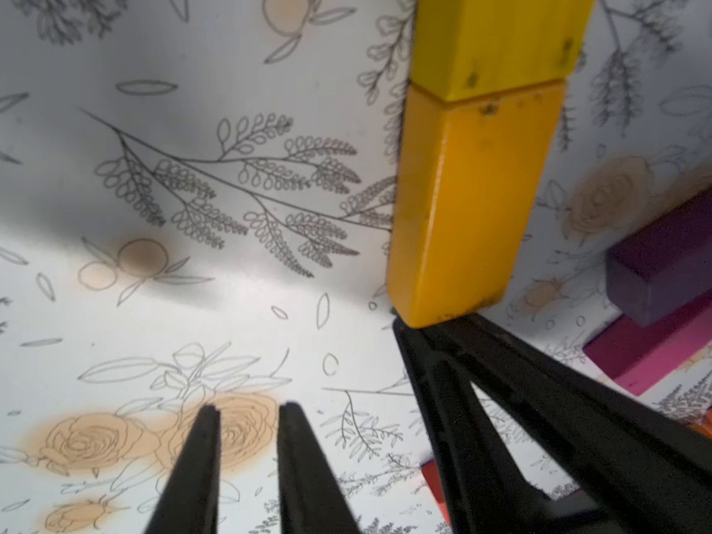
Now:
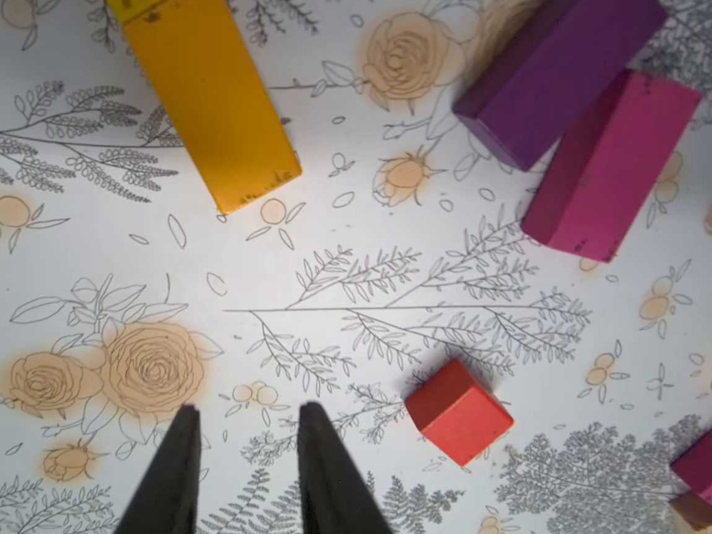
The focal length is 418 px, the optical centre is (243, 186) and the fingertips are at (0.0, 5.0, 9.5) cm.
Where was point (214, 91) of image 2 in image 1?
[485, 205]
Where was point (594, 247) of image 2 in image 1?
[635, 388]
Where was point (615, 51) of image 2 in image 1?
out of view
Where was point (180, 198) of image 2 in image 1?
[345, 279]
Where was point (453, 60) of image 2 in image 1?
[636, 209]
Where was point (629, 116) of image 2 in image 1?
out of view
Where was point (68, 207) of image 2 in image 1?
[219, 266]
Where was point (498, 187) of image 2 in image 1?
[590, 316]
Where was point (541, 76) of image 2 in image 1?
[707, 256]
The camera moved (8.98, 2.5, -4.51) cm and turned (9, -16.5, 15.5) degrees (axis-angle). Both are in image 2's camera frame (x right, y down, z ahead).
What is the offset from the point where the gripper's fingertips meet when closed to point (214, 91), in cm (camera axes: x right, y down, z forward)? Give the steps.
Match in image 1: (485, 205)
Lens distortion: small
Corrected for the turn = (485, 205) rotated by (-9, 16.5, -15.5) degrees = (691, 182)
Parallax in x = 691 - 214 = 477 px
Pixels from centre = 691 - 243 = 448 px
Depth = (focal length · move right - pixels from centre · move ahead) / parallax = (418 · 8.98 - 448 · (-4.51)) / 477 = (3753.64 - (-2020.48)) / 477 = 5774.12 / 477 = 12.1 cm
Right of the camera ≈ -0.8 cm
Down from the camera ≈ -2.6 cm
Offset = (right, down, depth) - fingertips = (-0.8, -2.6, 12.1) - (0.0, 5.0, 9.5) = (-0.8, -7.6, 2.6) cm
Between the fingers? no
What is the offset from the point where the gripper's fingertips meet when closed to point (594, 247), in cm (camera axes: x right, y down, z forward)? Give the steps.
Match in image 1: (635, 388)
Lens distortion: small
Corrected for the turn = (635, 388) rotated by (-9, 16.5, -15.5) degrees = (1118, 396)
Parallax in x = 1118 - 594 = 524 px
Pixels from centre = 1118 - 243 = 875 px
Depth = (focal length · move right - pixels from centre · move ahead) / parallax = (418 · 8.98 - 875 · (-4.51)) / 524 = (3753.64 - (-3946.25)) / 524 = 7699.89 / 524 = 14.7 cm
Right of the camera ≈ 12.4 cm
Down from the camera ≈ 2.0 cm
Offset = (right, down, depth) - fingertips = (12.4, 2.0, 14.7) - (0.0, 5.0, 9.5) = (12.4, -3.0, 5.2) cm
Between the fingers? no
